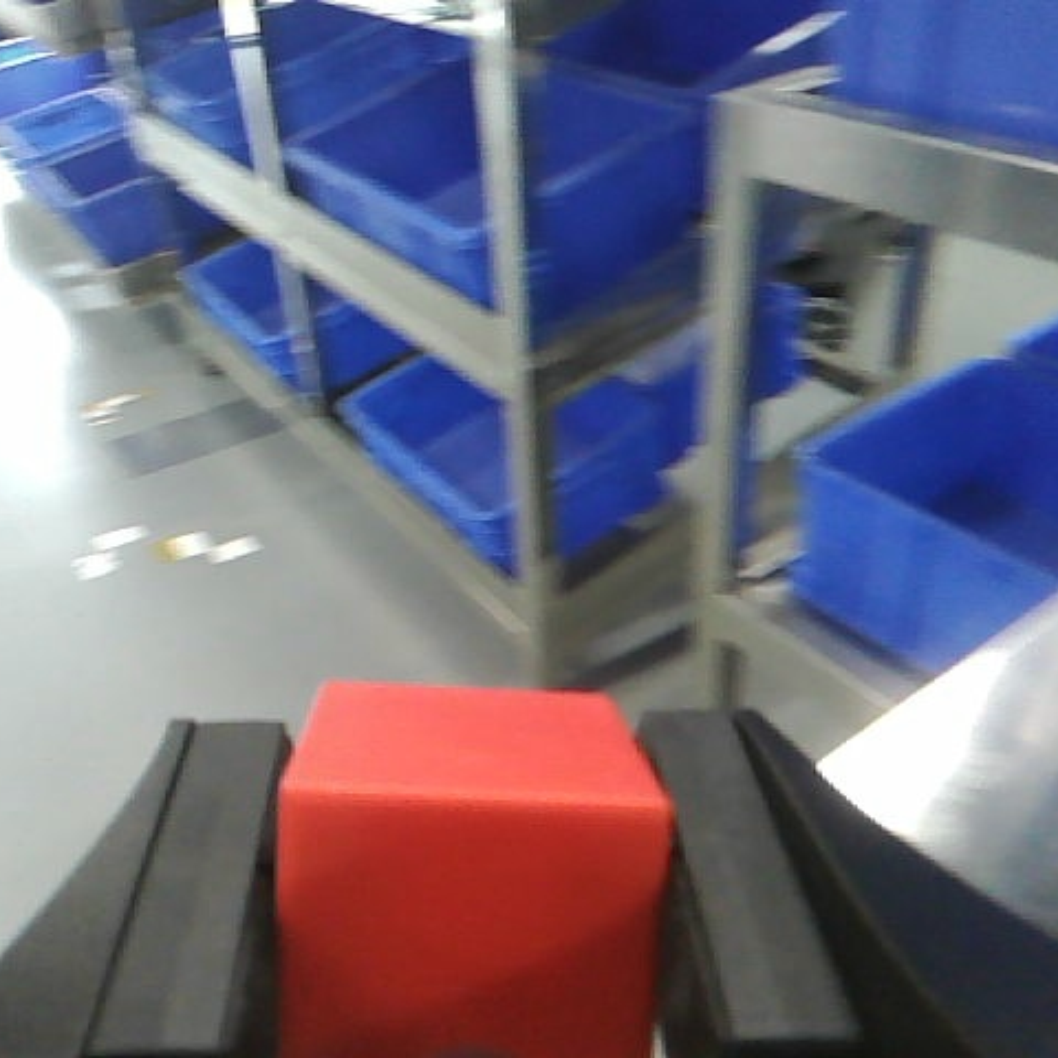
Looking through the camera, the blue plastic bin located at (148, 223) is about 2373 mm away.
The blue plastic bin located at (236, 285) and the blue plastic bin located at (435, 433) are 648 mm apart.
